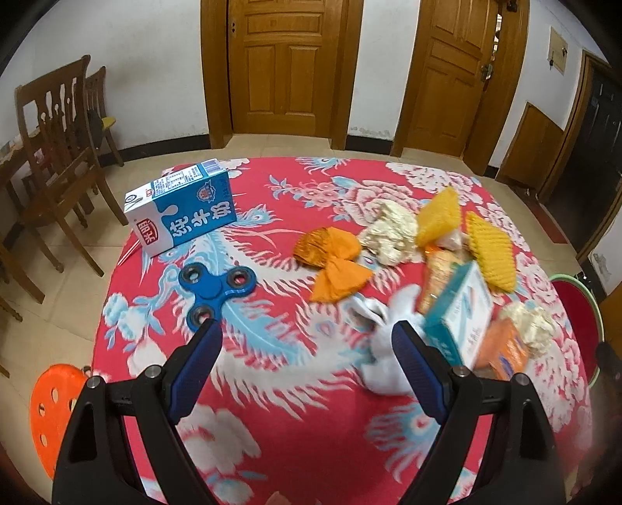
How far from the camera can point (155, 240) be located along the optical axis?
20.3cm

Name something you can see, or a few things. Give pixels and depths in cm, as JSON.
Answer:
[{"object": "milk carton", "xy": [187, 208], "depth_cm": 20.6}, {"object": "rigid white box", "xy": [461, 311], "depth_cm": 13.1}]

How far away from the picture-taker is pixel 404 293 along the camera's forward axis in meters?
0.159

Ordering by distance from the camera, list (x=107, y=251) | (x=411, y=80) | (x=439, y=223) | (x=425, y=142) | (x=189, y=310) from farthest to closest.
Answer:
(x=425, y=142), (x=411, y=80), (x=107, y=251), (x=439, y=223), (x=189, y=310)

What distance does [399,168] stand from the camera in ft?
1.169

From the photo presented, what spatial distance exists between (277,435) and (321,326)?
9.0cm

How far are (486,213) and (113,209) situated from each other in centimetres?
145.4

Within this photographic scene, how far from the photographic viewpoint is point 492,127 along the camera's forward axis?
1343 mm

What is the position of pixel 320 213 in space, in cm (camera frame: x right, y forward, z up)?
(1.4, 26.7, 4.9)

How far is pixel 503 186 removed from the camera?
1.624m

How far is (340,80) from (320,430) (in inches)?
65.66

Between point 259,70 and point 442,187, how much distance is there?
5.522ft

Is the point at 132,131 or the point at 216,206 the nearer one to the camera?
the point at 216,206

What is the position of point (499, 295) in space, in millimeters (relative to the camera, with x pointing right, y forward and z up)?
(214, 202, -43)

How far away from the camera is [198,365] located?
0.082m

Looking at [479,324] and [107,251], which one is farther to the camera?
[107,251]

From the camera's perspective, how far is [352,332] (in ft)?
0.583

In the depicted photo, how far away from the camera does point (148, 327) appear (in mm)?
165
